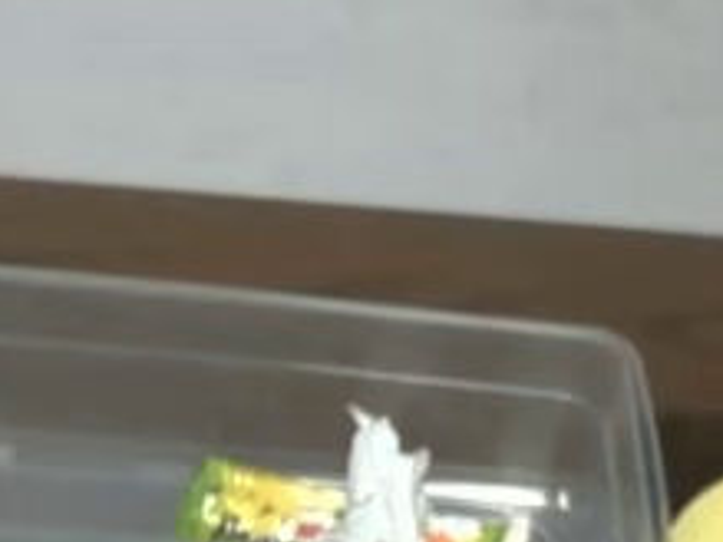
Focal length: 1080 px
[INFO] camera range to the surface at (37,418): 48.6 centimeters
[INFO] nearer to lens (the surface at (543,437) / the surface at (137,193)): The surface at (543,437)
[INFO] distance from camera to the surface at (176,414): 47.8 centimeters
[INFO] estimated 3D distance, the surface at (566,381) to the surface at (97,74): 36.1 centimeters
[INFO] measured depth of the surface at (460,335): 43.6 centimeters
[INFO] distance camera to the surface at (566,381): 43.6 centimeters
